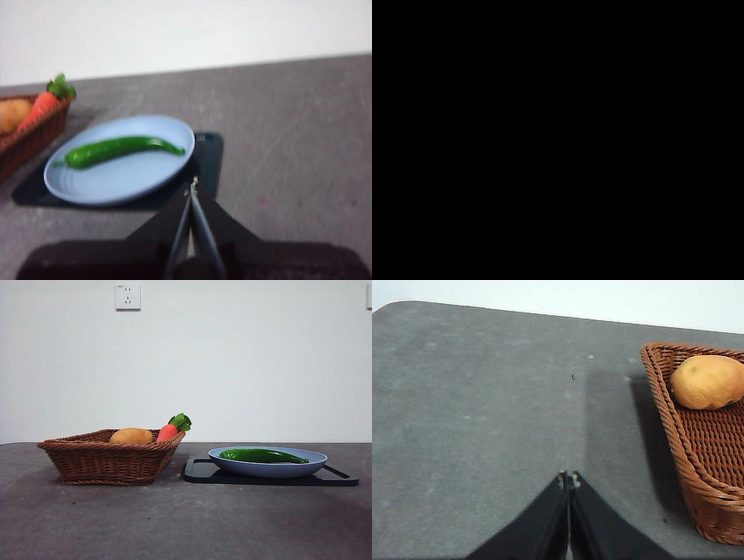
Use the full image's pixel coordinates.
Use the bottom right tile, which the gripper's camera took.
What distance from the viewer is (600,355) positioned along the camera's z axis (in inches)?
22.99

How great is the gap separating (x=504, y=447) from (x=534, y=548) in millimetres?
287

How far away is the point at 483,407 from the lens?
0.425m

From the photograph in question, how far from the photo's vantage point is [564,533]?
0.116 meters

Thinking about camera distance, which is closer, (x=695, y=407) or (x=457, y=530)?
(x=457, y=530)

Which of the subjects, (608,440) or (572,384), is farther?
(572,384)

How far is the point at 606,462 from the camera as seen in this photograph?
1.185ft

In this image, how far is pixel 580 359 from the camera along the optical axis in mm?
560

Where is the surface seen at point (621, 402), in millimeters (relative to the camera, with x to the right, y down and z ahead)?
(77, -21, 461)

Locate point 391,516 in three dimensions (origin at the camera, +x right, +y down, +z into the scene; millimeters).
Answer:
(-119, 69, 285)

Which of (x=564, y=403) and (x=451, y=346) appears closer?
(x=564, y=403)

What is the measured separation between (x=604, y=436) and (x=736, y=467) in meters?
0.127

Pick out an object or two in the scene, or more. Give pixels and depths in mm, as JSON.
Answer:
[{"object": "potato", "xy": [709, 381], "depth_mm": 410}, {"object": "basket", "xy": [733, 499], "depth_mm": 237}]

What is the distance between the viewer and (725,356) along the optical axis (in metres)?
0.440

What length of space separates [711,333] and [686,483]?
0.552 metres

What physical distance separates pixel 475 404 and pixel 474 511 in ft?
0.523

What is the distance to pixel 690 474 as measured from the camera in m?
0.257

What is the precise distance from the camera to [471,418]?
404 millimetres
